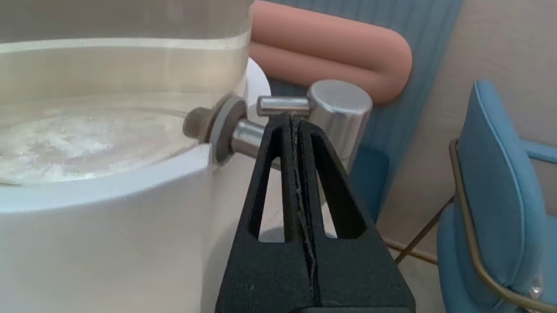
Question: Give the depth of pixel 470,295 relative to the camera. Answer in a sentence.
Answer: Pixel 470,295 sits 85.3cm from the camera.

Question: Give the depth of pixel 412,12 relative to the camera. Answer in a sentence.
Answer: Pixel 412,12 sits 101.3cm from the camera.

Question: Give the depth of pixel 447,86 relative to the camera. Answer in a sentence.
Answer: Pixel 447,86 sits 110.6cm from the camera.

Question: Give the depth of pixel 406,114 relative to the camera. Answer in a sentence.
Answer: Pixel 406,114 sits 117.1cm from the camera.

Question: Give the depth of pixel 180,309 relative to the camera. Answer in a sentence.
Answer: Pixel 180,309 sits 19.8cm from the camera.

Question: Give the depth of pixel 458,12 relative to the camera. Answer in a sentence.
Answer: Pixel 458,12 sits 98.7cm from the camera.

